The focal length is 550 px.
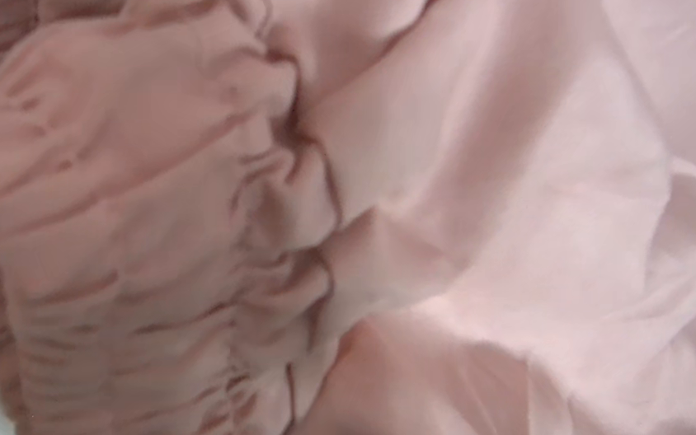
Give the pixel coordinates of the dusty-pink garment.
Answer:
(482, 169)

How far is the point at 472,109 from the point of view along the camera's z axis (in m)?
0.098

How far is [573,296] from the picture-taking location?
15.5 centimetres

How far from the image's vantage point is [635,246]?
6.13 inches

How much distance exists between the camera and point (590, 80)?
0.106 metres

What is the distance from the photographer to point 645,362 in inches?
7.98
